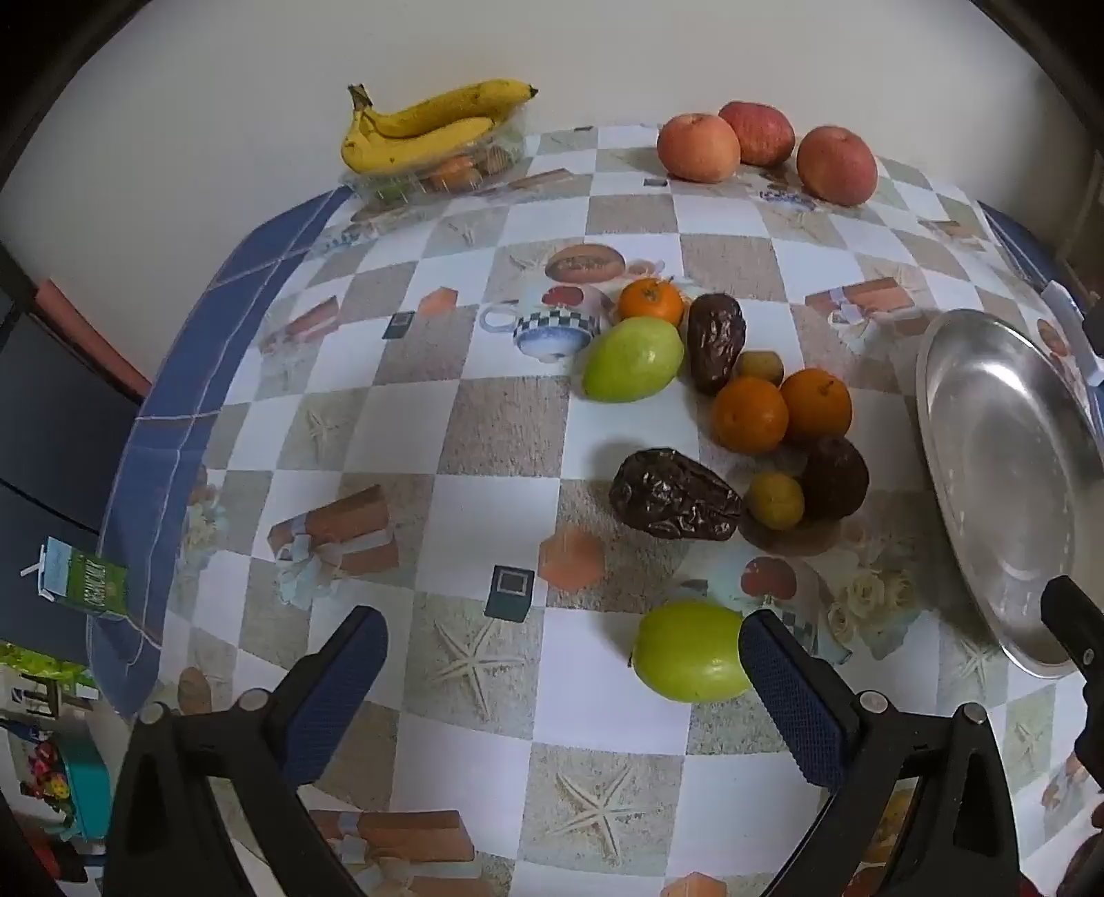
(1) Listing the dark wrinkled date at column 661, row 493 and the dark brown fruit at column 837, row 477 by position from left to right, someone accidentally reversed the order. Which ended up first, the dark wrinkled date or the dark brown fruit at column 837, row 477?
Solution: The dark brown fruit.
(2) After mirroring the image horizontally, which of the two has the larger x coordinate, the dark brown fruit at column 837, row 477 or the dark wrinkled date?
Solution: The dark wrinkled date.
